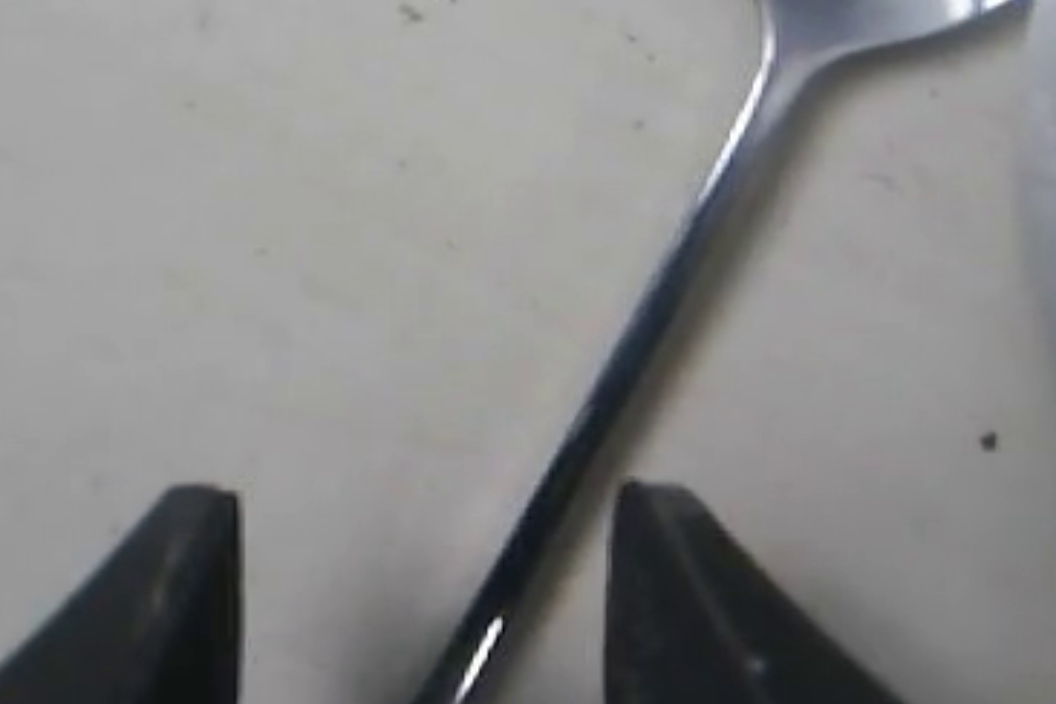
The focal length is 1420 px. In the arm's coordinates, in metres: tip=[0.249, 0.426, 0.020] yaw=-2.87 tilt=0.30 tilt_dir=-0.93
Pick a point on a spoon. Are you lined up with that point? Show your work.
Spoon: pixel (673, 298)
Spot straight below the gripper: (456, 498)
Offset right in the picture ≈ 0.020 m
Offset up in the picture ≈ 0.021 m
Picture right, in the arm's axes = (cos(yaw), sin(yaw)) = (cos(-2.87), sin(-2.87)) = (-0.963, -0.268)
Picture up, in the arm's axes = (-sin(yaw), cos(yaw)) = (0.268, -0.963)
Move = offset right × picture right + offset up × picture up = 0.020 × (-0.963, -0.268) + 0.021 × (0.268, -0.963) = (-0.014, -0.026) m
Goal = tip + move = (0.249, 0.426) + (-0.014, -0.026) = (0.235, 0.400) m
Length of the move = √((-0.014)² + (-0.026)²) = 0.030 m
Lined up (within 0.02 m)? 0.030 ≥ 0.02, so no
